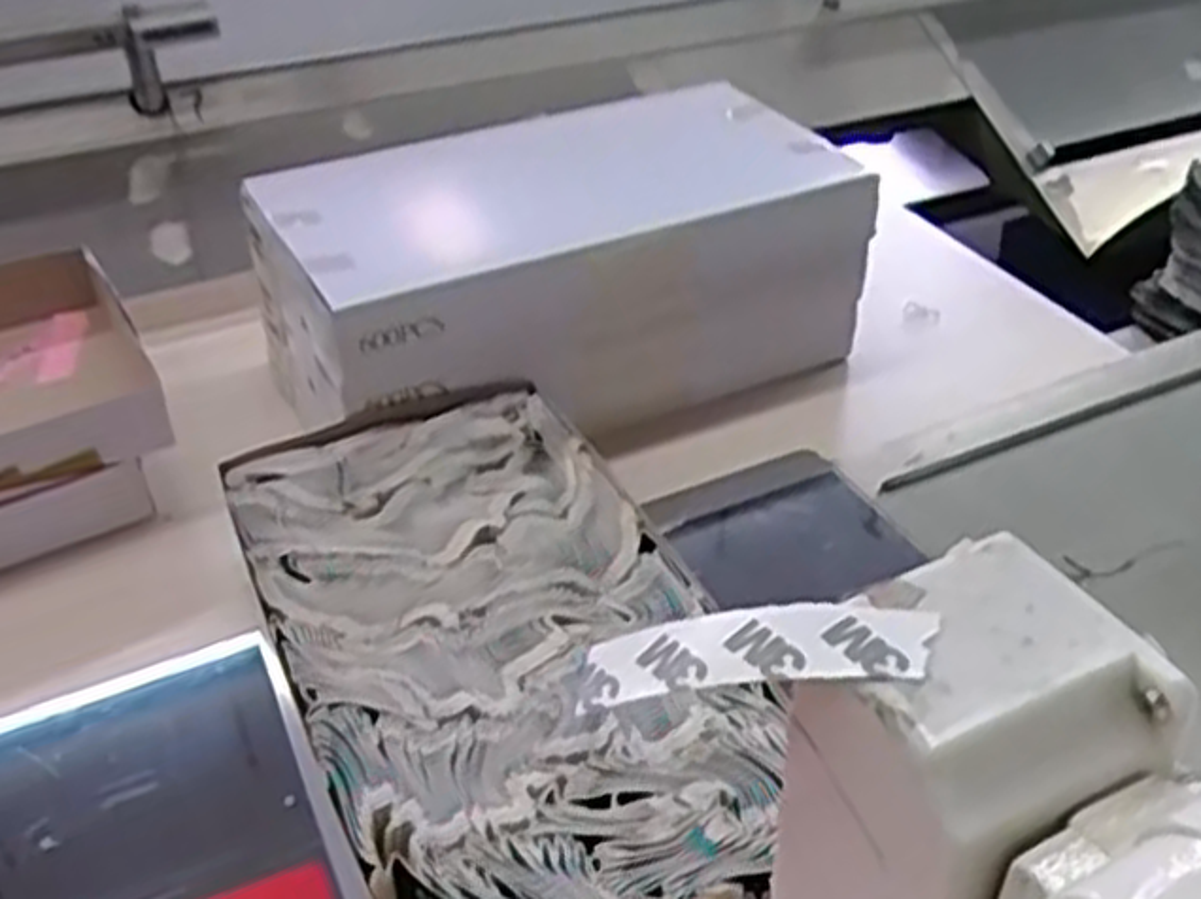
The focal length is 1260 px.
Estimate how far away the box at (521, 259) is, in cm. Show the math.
Edges: (264, 335), (877, 207)
True size ≈ 35.5 cm
Size in pixels = √((877 - 264)² + (335 - 207)²) = 626 px
Distance = focal length · true size / size in pixels = 1260 · 35.5 / 626 = 71.5 cm
